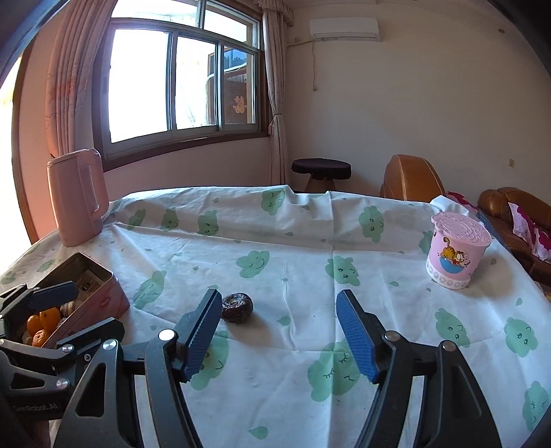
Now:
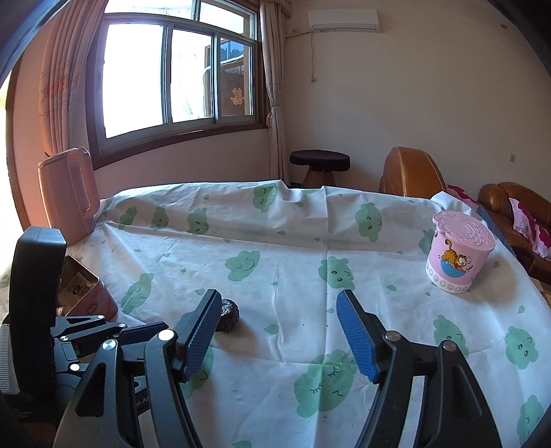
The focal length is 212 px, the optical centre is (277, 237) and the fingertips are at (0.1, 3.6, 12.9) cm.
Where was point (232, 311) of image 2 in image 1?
[247, 303]
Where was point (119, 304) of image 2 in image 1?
[131, 299]
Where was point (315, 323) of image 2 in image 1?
[325, 315]
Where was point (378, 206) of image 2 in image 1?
[380, 209]
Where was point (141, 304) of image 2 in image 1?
[154, 300]
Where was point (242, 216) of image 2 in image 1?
[252, 219]
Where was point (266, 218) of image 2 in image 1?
[275, 220]
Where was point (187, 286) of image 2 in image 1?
[200, 282]
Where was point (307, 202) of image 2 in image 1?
[313, 206]
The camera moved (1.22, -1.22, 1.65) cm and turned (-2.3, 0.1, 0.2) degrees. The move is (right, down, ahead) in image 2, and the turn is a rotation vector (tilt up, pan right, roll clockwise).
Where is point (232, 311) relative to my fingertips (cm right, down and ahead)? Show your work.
Match in image 1: (247, 303)
Lens distortion: too large to triangulate
Depth by eye ≈ 18.6 cm
Right of the camera ≈ -4.2 cm
Down from the camera ≈ 6.9 cm
From the fingertips = (right, down, depth) − fingertips = (-4.2, 6.9, 18.6) − (0.1, 3.6, 12.9) = (-4.3, 3.3, 5.7) cm
Between the fingers? no
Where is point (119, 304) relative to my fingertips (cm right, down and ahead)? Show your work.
Match in image 1: (131, 299)
Lens distortion: too large to triangulate
Depth by eye ≈ 20.5 cm
Right of the camera ≈ -20.3 cm
Down from the camera ≈ 8.5 cm
From the fingertips = (right, down, depth) − fingertips = (-20.3, 8.5, 20.5) − (0.1, 3.6, 12.9) = (-20.4, 4.9, 7.6) cm
Between the fingers? no
